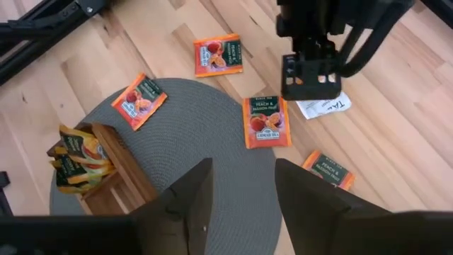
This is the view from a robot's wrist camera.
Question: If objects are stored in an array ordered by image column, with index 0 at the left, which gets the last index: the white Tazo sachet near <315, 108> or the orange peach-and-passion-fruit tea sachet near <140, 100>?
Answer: the white Tazo sachet

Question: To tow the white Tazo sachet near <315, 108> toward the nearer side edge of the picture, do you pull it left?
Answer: no

